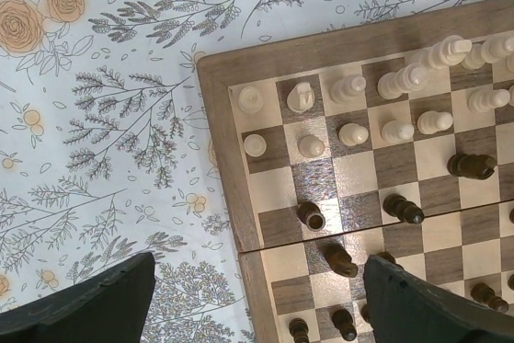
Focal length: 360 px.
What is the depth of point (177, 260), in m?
0.30
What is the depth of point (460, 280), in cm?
28.8
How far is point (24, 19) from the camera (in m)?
0.26
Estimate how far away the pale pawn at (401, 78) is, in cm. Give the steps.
Physical size ~ 1.3 cm
Endpoints: (399, 71), (407, 92)
Size in pixels = sqrt((407 - 399)**2 + (92 - 71)**2) = 22 px
Depth = focal length * physical size / size in pixels = 360 * 1.3 / 22 = 21.3 cm
